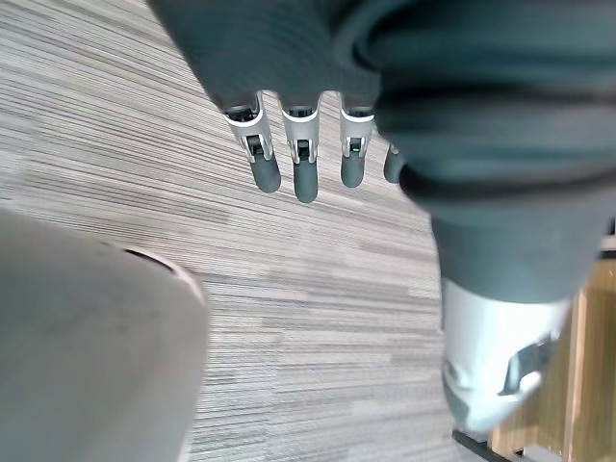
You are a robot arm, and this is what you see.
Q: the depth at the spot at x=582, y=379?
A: About 64.2 centimeters.
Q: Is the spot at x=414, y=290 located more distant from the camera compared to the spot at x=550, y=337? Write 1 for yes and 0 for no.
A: 1
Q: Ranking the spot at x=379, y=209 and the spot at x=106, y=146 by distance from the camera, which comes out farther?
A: The spot at x=379, y=209 is the farther one.
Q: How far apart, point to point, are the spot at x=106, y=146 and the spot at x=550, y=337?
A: Close to 58.4 centimeters.
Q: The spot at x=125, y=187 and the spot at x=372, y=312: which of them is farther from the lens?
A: the spot at x=372, y=312
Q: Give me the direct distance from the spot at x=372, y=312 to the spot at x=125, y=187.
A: Straight line: 58.2 centimeters.
